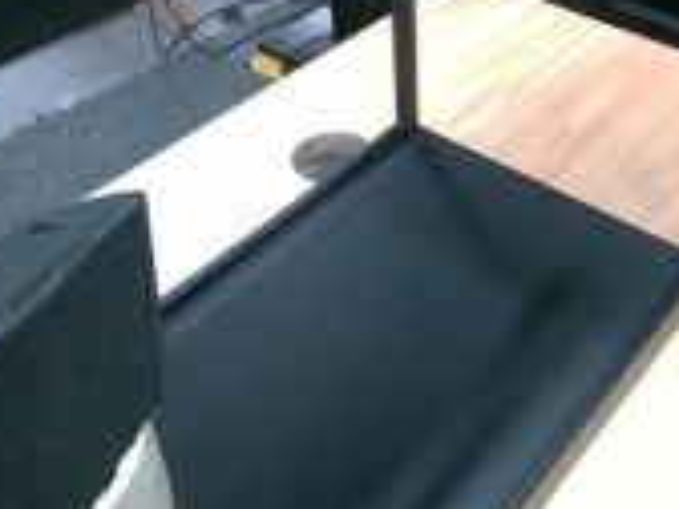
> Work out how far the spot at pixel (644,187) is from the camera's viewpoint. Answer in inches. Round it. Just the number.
20
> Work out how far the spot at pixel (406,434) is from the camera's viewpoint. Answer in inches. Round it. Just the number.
15
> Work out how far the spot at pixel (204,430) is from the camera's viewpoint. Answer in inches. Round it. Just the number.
16
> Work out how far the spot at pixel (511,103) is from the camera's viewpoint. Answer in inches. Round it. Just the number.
23
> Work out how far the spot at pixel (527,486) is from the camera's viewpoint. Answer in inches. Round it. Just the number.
14
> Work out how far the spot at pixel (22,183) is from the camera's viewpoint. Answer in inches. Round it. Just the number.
62
